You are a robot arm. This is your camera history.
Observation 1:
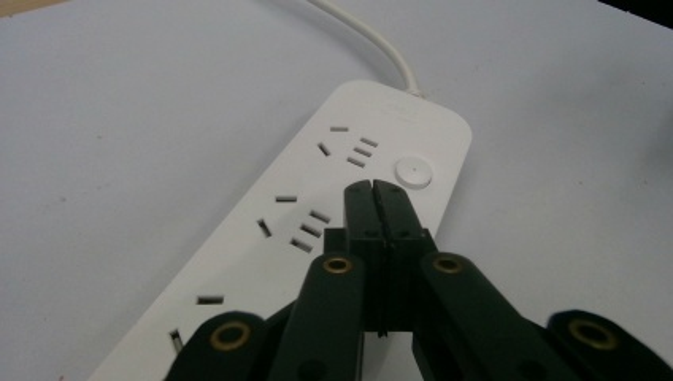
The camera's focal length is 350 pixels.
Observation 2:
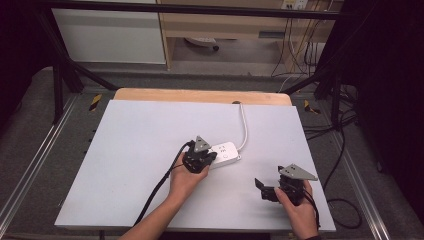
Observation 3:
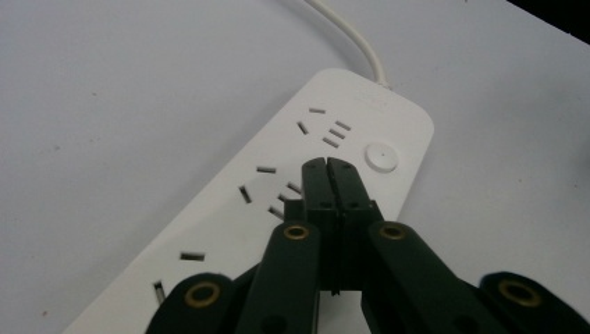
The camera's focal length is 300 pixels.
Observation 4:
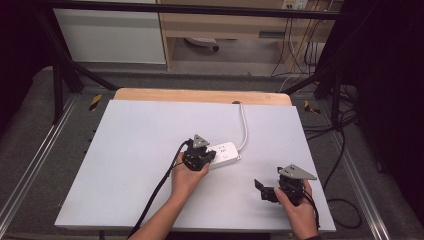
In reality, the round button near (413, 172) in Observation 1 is 1.4 cm wide.
